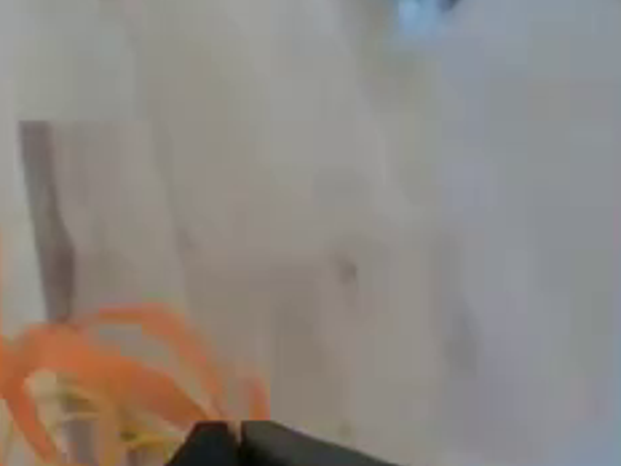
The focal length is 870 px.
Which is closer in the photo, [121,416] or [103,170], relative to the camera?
[121,416]

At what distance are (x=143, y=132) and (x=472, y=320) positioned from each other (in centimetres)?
12.7

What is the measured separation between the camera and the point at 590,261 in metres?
0.34

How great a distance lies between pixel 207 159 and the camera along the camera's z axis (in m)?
0.29

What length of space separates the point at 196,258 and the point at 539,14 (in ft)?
0.66

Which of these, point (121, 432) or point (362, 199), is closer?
point (121, 432)

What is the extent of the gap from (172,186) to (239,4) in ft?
0.28

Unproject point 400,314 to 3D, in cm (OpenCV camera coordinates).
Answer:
(2.8, 2.7, 29.2)

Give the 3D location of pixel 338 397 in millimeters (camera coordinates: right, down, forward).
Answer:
(8, 51, 269)

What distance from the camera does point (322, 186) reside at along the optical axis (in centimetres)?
30.5

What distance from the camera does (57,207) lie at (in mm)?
260

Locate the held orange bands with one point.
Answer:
(62,368)

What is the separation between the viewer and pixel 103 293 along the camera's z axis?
0.830 ft

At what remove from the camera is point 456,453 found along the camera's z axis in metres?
0.28

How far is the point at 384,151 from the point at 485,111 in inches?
2.05

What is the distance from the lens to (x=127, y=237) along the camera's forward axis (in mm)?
265

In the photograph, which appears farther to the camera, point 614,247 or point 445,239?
point 614,247

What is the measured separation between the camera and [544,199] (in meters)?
0.34
